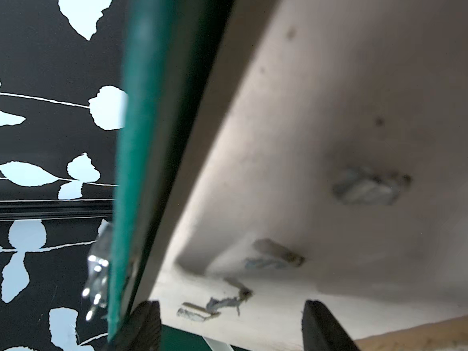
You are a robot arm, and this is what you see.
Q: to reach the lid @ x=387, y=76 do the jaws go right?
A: Yes
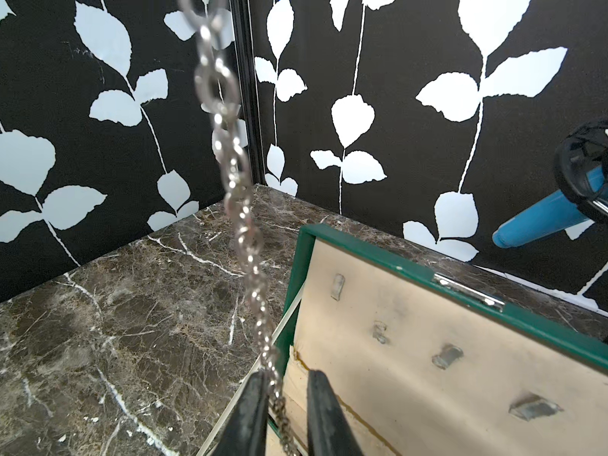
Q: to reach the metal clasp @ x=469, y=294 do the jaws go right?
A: Yes
